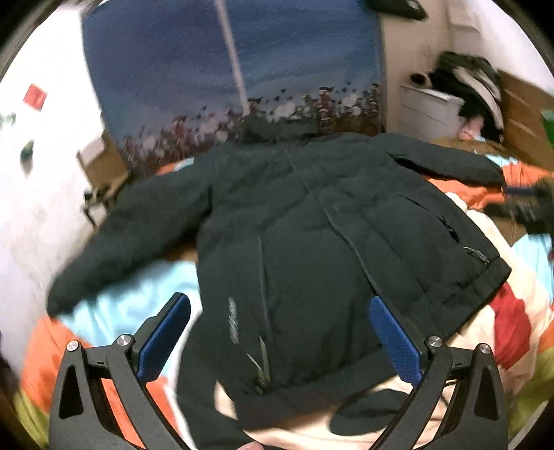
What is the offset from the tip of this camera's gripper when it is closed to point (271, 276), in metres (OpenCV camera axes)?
(-0.008, 0.018, 0.125)

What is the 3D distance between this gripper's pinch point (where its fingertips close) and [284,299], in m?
0.107

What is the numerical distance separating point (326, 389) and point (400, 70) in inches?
59.05

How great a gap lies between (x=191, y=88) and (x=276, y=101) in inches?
15.69

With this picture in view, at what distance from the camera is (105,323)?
23.7cm

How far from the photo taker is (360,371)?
0.543 ft

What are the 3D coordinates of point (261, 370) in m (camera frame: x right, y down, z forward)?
(-0.016, 0.134, 0.177)

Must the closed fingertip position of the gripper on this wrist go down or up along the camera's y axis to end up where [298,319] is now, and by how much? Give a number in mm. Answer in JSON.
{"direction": "down", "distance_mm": 55}

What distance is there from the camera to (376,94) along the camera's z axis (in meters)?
0.964

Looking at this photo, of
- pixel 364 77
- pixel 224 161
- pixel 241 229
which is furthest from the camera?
pixel 364 77

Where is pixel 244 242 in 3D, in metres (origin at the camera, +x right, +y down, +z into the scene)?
(-0.050, 0.014, 0.312)

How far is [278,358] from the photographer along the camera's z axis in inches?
7.25

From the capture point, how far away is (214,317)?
227mm

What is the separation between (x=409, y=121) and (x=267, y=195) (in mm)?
1202

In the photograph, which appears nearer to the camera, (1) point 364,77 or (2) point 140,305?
(2) point 140,305

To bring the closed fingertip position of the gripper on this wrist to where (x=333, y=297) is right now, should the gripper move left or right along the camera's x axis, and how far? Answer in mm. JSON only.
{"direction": "right", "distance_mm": 60}

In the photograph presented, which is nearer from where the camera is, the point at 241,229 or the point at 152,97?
the point at 241,229

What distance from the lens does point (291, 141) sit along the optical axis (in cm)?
54.7

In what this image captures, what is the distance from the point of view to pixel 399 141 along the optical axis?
487 millimetres

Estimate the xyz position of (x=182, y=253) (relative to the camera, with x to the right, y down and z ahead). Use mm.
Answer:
(-169, 35, 347)

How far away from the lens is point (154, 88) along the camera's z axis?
26.48 inches

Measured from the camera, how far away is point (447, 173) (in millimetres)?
397

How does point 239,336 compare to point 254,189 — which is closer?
point 239,336

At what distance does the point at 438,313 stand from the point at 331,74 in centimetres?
112.0

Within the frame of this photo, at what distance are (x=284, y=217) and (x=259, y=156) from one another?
0.708ft

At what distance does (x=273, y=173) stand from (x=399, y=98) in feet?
3.906

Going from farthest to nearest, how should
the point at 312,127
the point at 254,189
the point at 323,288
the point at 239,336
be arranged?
the point at 312,127, the point at 254,189, the point at 323,288, the point at 239,336
